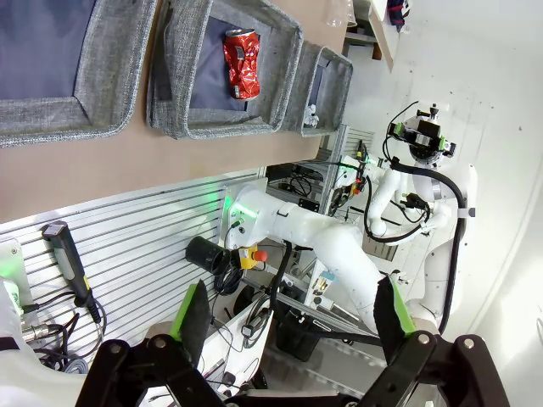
measured depth of the spot at (150, 181):
45.1 centimetres
range delta the spot at (444, 15) minus the spot at (123, 12):
234.0 centimetres
the spot at (214, 271)/the spot at (492, 109) farther from lens:
the spot at (492, 109)
Euclidean the spot at (123, 12)–the spot at (444, 15):
369.1 centimetres
range to the spot at (169, 365):
8.7 centimetres
